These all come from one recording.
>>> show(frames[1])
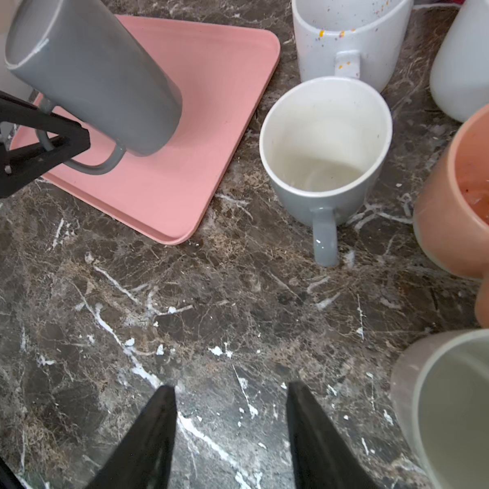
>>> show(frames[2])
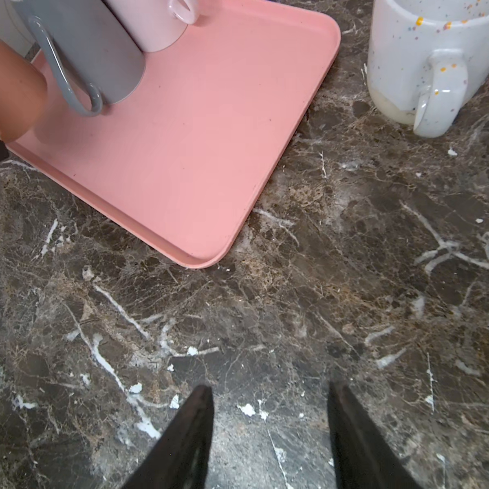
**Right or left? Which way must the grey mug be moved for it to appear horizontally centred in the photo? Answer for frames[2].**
right

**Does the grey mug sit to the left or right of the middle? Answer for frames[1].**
left

